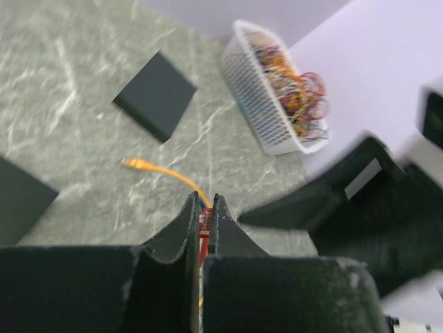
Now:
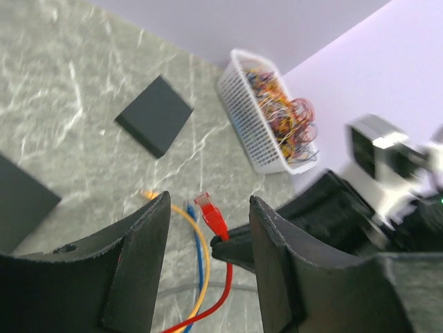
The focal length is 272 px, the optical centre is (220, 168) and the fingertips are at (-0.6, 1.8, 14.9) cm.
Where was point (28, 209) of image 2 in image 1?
[21, 207]
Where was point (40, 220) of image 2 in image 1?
[37, 218]
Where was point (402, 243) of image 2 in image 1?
out of view
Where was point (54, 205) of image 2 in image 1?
[51, 200]
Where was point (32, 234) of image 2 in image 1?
[28, 235]
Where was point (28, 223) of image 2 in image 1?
[23, 222]
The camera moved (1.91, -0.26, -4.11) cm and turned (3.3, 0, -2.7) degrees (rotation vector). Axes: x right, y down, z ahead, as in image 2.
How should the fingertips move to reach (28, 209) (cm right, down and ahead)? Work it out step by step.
In image 1: (21, 207)
Lens distortion: small, but the parallax is too slight for a reliable depth
Depth ~ 29.2 cm
Right of the camera ~ -21.0 cm
Down from the camera ~ 4.5 cm
Offset = (right, down, depth) - fingertips = (-21.0, 4.5, 29.2) - (-0.6, 1.8, 14.9) = (-20.4, 2.7, 14.3) cm
Between the fingers? no
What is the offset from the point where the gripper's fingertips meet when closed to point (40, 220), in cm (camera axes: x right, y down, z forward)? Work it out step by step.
In image 1: (37, 218)
Lens distortion: small
Without the rotation = (37, 218) rotated by (-3.3, 0, 2.7) degrees = (32, 226)
Parallax in x = 32 - 40 = -8 px, too small to triangulate
Depth ~ 29.7 cm
Right of the camera ~ -19.9 cm
Down from the camera ~ 5.7 cm
Offset = (right, down, depth) - fingertips = (-19.9, 5.7, 29.7) - (-0.6, 1.8, 14.9) = (-19.3, 3.9, 14.8) cm
Between the fingers? no
